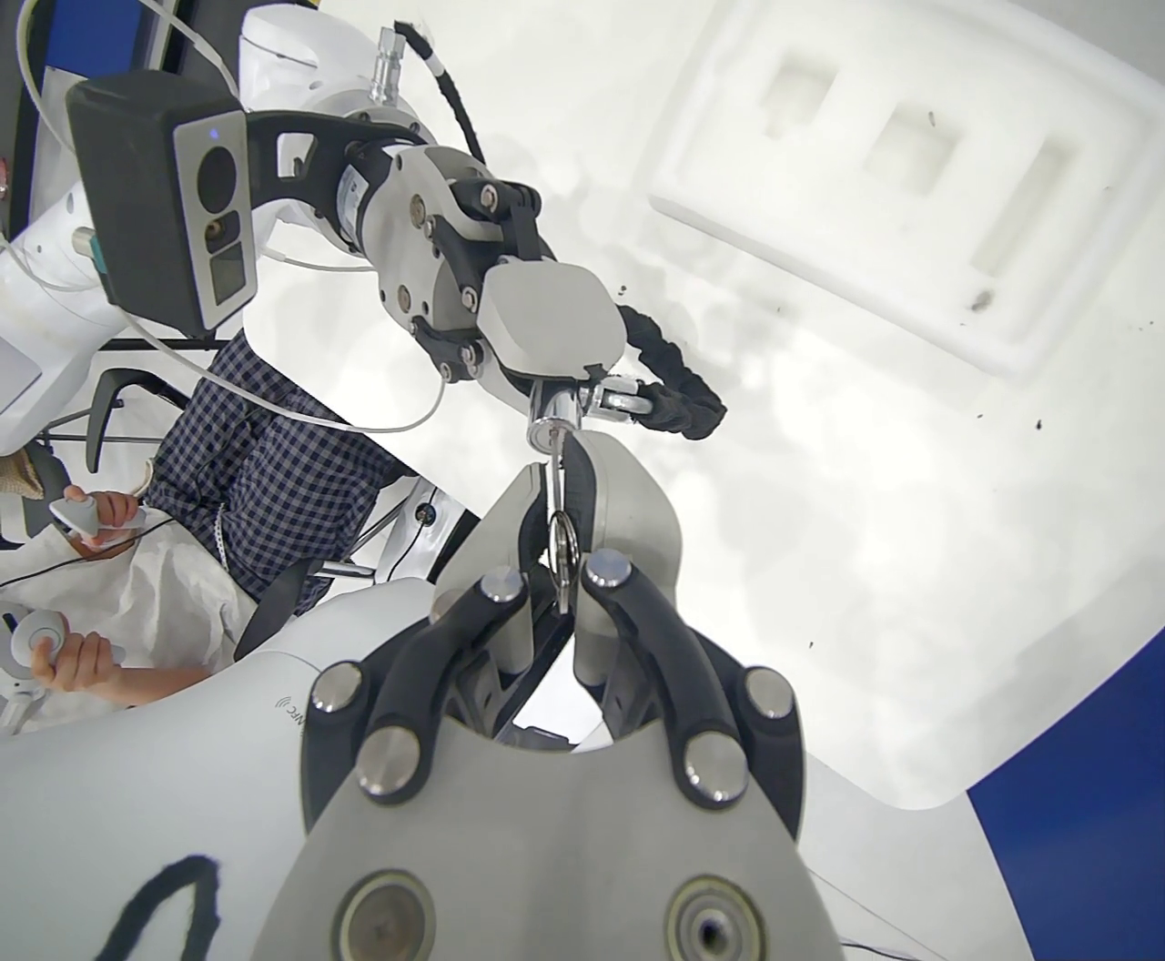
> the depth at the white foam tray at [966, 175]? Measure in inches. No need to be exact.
11 inches
